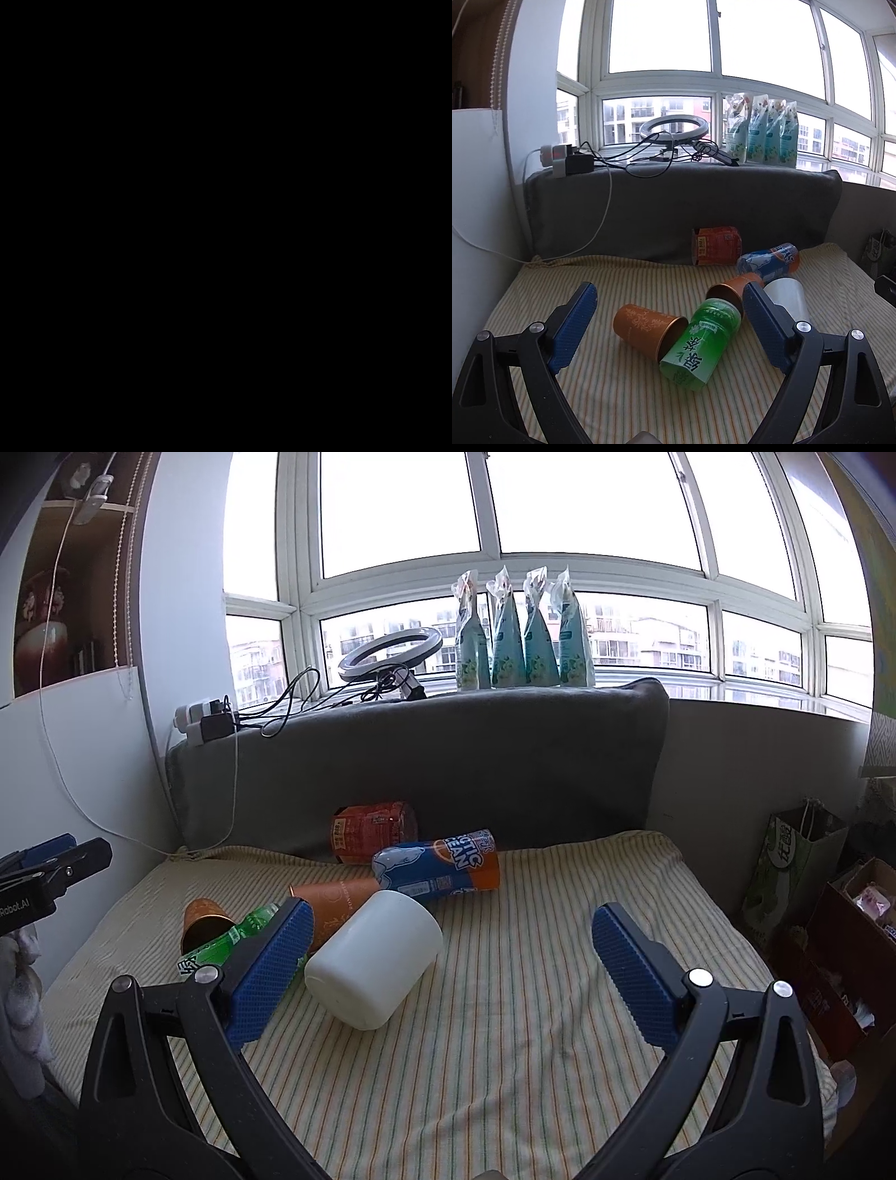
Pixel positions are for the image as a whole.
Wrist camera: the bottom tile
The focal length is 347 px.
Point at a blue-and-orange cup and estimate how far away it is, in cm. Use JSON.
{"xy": [438, 869], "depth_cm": 33.5}
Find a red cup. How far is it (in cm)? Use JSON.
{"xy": [372, 830], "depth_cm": 41.1}
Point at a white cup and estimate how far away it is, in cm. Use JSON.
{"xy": [375, 965], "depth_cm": 21.2}
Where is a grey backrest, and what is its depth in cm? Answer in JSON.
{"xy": [448, 765], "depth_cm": 45.0}
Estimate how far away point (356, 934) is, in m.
0.228
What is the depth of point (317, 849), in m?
0.497
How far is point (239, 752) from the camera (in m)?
0.461
